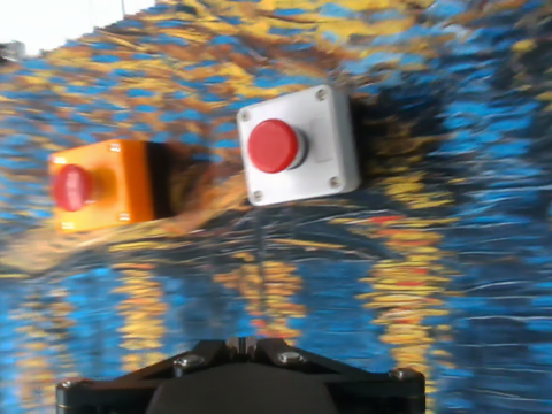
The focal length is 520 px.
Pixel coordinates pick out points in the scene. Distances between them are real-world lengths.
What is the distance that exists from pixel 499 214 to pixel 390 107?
10.7 cm

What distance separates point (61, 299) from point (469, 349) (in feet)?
1.32

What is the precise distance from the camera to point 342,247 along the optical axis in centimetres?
41.1

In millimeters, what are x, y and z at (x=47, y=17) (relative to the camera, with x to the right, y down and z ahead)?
(-240, -199, 536)

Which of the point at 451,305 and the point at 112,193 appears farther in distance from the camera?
the point at 112,193

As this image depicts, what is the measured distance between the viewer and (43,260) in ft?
1.82

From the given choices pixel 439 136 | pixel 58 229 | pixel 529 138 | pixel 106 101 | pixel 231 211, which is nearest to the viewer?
pixel 529 138

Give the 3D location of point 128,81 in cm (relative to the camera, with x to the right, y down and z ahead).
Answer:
(-14.2, -12.1, 49.3)

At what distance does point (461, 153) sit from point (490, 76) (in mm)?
54

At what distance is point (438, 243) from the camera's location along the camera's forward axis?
0.38m

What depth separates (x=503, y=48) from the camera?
355 millimetres

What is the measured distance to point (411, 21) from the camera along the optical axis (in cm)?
37.9

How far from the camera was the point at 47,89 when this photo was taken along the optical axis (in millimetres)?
541

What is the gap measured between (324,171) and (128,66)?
256 millimetres

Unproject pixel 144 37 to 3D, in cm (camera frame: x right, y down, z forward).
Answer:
(-12.4, -15.9, 48.3)

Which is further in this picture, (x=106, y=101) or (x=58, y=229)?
(x=58, y=229)

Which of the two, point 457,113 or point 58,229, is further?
point 58,229

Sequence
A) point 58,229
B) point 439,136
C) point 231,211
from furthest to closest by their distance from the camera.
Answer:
point 58,229
point 231,211
point 439,136

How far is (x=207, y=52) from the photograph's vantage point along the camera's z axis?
0.45m

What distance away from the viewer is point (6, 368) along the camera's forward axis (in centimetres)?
58.7

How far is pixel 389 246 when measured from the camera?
395mm

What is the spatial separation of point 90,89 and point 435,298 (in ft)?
1.24

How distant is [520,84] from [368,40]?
0.11 meters
